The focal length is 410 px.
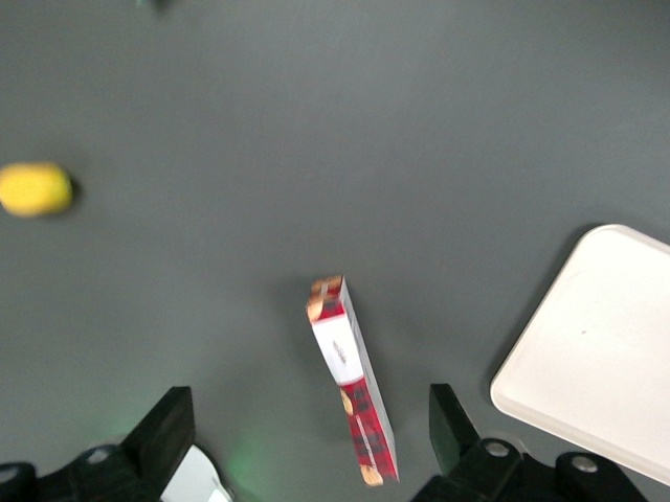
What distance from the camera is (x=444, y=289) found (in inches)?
19.49

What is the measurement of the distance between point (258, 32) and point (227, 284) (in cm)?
29.6

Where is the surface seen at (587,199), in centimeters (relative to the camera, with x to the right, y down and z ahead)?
(27.9, -6.4, 45.1)

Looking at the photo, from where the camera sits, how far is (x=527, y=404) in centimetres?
52.0

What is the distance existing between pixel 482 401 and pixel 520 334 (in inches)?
4.09

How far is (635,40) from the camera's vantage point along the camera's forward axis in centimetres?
40.8

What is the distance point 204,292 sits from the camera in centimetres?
52.5

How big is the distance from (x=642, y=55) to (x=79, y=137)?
24.68 inches

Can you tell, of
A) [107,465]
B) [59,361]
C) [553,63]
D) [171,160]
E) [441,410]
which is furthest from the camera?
[59,361]

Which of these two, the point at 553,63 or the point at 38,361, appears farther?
the point at 38,361

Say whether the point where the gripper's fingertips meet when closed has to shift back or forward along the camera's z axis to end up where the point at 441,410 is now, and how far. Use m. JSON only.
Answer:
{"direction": "back", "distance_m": 0.036}

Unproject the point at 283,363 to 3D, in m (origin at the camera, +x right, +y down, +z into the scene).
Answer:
(-0.073, 0.143, 0.543)

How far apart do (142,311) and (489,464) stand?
53.5 centimetres

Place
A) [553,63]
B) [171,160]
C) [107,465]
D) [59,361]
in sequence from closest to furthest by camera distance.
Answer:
[107,465]
[553,63]
[171,160]
[59,361]

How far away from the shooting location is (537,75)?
424 mm

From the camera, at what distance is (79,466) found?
101mm

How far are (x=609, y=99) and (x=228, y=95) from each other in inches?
16.17

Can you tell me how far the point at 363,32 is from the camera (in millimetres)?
427

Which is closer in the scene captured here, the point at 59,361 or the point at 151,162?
the point at 151,162

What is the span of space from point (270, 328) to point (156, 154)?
256mm

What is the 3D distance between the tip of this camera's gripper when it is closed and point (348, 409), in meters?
0.332

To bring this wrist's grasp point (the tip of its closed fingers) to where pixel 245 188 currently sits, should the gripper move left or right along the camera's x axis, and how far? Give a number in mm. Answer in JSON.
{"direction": "left", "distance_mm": 98}

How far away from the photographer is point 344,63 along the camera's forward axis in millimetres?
437

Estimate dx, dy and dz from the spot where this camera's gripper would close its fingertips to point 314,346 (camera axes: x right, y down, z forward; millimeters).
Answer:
(-18, 66, 369)

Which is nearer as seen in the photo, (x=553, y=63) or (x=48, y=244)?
(x=553, y=63)

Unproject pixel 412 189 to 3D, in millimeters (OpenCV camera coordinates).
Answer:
(86, -77, 467)

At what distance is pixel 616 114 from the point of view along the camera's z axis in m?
0.427
